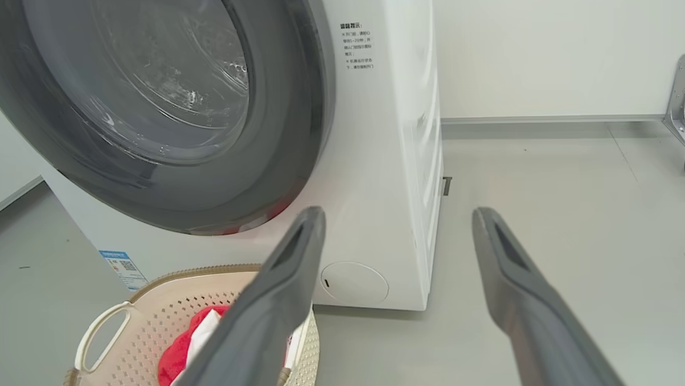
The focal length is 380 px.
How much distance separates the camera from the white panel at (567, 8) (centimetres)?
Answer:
76.4cm
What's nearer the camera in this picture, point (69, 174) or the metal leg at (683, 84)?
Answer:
point (69, 174)
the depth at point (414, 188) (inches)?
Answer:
18.4in
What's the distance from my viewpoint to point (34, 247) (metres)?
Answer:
1.013m
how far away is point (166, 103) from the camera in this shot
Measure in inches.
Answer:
20.4in
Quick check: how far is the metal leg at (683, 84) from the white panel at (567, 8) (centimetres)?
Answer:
33.8cm
